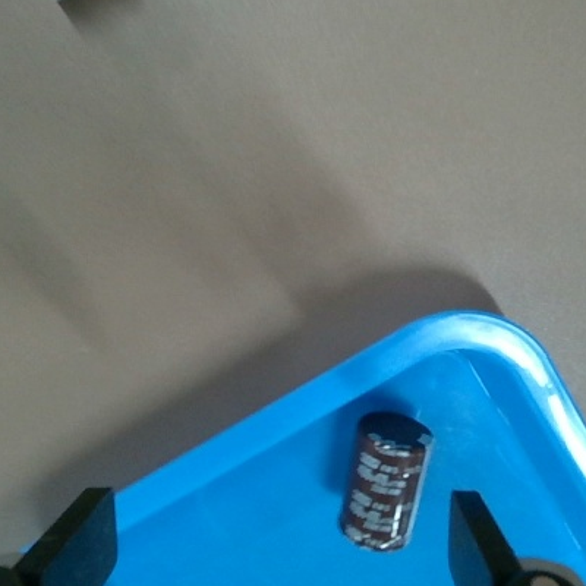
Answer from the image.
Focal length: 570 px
[request] Whats the length of the dark cylindrical capacitor
(Unit: m) Round it. Answer in JSON.
[reply] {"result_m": 0.05}
[request] Does a 0.012m opening suffice to grasp the dark cylindrical capacitor across its width? Answer in JSON.
[reply] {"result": false}
